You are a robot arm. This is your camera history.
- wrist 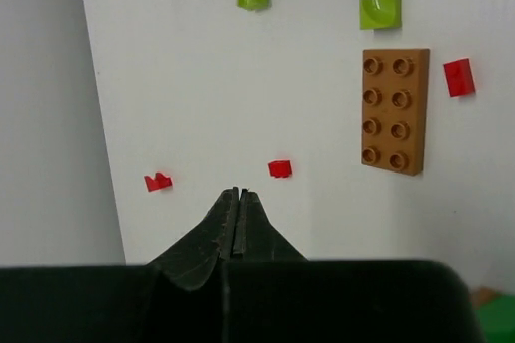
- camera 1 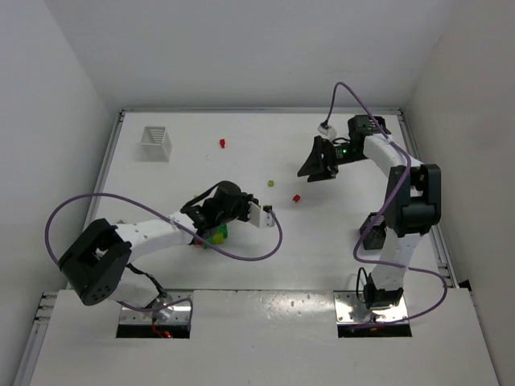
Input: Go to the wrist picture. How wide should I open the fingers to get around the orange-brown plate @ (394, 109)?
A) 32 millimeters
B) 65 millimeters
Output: A
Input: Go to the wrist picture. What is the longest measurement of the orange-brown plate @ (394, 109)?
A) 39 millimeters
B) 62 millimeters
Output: B
